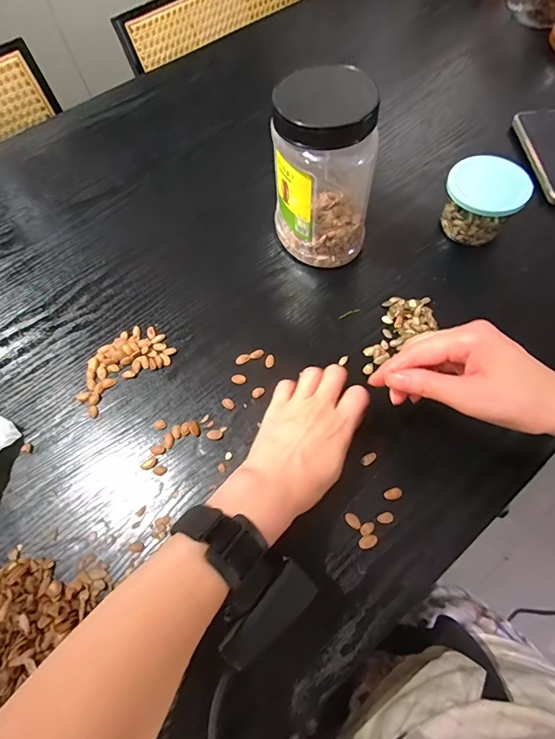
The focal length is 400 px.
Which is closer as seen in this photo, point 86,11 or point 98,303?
point 98,303

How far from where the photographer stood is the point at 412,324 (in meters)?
0.412

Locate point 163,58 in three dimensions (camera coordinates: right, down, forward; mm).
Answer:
(-201, -551, 714)

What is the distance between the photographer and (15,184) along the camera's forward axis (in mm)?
548

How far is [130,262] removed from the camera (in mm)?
477

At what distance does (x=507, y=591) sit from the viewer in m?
0.936

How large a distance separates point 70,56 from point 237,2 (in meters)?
1.152

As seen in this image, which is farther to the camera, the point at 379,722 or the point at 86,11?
the point at 86,11

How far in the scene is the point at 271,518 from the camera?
27.4 cm

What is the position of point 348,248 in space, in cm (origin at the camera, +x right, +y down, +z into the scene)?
(7.7, -13.1, 43.6)

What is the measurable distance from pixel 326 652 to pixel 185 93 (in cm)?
73.5

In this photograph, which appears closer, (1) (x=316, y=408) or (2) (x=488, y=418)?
(2) (x=488, y=418)

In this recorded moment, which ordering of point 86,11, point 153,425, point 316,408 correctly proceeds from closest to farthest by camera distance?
point 316,408, point 153,425, point 86,11

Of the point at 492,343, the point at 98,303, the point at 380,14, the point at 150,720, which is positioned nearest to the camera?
the point at 150,720

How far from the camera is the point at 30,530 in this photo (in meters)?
0.349

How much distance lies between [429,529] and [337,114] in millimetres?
355

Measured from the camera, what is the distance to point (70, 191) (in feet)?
1.774

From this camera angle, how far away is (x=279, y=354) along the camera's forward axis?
0.411 m

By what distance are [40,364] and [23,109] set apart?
1.780 feet

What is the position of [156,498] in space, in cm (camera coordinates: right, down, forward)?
(-10.8, 11.5, 35.7)

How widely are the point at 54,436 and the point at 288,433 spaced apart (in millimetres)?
231

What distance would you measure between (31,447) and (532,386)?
16.53 inches

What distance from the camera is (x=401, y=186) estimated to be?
1.777 ft
